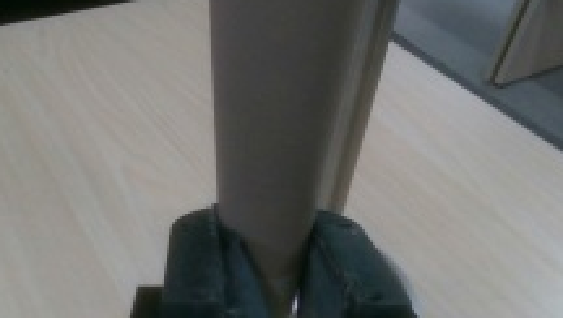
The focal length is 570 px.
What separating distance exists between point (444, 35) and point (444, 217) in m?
1.858

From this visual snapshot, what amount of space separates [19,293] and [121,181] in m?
0.123

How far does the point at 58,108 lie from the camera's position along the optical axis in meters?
0.492

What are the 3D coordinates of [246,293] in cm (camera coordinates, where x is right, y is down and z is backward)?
(-0.6, 2.1, -8.6)

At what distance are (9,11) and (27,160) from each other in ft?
1.341

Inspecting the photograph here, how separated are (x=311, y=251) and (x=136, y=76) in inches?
19.05

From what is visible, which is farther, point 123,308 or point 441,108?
point 441,108

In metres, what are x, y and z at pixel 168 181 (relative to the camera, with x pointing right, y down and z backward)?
(-0.089, 0.017, -0.437)

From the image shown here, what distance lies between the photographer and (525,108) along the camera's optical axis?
6.236 ft

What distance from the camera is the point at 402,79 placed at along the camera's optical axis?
1.987 feet

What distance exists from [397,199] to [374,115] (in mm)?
114

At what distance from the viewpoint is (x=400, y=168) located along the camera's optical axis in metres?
0.491

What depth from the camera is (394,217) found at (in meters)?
0.442

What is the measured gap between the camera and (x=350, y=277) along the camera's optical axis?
0.261 feet

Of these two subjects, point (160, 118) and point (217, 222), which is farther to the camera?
point (160, 118)

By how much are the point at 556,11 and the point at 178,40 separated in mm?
1602

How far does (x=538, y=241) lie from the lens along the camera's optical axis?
44.2 cm

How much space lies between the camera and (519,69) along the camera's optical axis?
6.452ft

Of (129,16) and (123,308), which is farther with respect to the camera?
(129,16)

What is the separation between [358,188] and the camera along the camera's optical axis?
0.462m

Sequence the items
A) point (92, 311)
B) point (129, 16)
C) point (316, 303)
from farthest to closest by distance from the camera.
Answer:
point (129, 16)
point (92, 311)
point (316, 303)

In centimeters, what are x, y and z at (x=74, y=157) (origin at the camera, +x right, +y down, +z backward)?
(-16.8, -0.1, -44.4)

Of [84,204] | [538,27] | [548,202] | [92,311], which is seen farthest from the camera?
[538,27]
